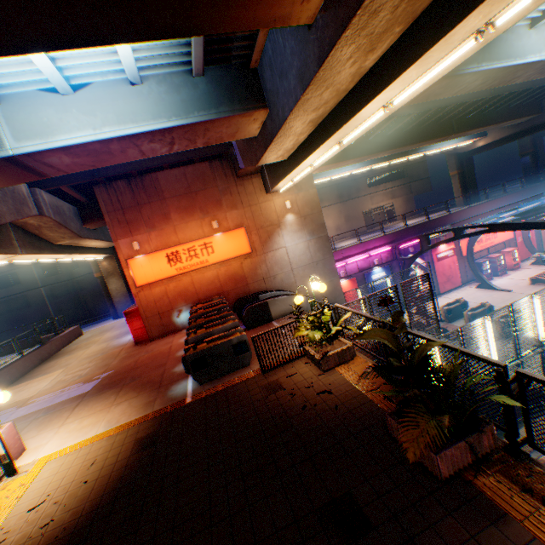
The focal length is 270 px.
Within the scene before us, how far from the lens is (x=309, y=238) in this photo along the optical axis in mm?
17531

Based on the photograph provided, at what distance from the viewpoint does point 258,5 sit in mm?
4684

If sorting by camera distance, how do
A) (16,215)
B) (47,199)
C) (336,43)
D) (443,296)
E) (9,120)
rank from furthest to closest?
1. (443,296)
2. (47,199)
3. (16,215)
4. (9,120)
5. (336,43)

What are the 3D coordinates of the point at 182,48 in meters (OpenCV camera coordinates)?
(-2.39, -5.94, 7.24)

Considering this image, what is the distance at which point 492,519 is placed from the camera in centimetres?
316

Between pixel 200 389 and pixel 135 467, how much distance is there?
2.66 m

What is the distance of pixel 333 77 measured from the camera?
615 centimetres

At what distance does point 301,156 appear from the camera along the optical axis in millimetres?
10773

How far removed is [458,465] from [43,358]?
75.1 ft

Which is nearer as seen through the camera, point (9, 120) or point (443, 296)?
point (9, 120)

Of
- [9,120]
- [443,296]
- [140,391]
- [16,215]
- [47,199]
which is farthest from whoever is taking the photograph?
[443,296]

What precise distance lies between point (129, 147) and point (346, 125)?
663 centimetres

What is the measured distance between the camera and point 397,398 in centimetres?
549

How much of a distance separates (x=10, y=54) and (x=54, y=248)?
1441 cm

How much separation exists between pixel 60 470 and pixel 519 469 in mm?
8845

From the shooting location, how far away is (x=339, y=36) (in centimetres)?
481

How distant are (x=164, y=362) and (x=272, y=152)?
9525 mm

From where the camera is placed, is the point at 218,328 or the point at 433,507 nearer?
the point at 433,507

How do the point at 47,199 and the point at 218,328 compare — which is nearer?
the point at 218,328

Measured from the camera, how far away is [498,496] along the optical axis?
336cm

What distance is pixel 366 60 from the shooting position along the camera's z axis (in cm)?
584

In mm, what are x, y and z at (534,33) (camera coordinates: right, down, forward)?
(10953, -9991, 11398)

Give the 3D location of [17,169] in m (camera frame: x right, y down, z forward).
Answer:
(-7.35, -2.96, 7.86)
